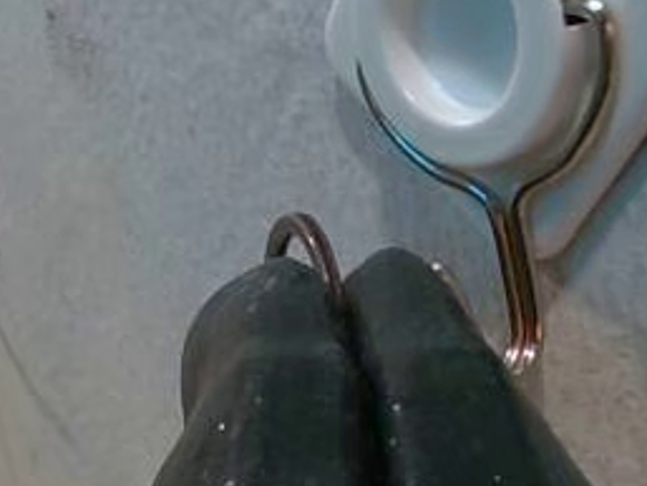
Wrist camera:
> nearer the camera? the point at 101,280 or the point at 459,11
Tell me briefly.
The point at 459,11 sits closer.
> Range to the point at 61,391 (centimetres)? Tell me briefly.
It's roughly 25.6 cm from the lens.
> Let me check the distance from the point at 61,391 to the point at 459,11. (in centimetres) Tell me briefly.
About 18.3 cm.
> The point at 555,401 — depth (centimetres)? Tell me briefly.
Estimated at 11.8 cm.
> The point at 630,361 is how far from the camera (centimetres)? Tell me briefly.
10.8 cm.
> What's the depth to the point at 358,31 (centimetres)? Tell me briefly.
Approximately 11.4 cm.
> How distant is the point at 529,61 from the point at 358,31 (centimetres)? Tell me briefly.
That's roughly 2.5 cm.
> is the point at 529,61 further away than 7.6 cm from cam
yes
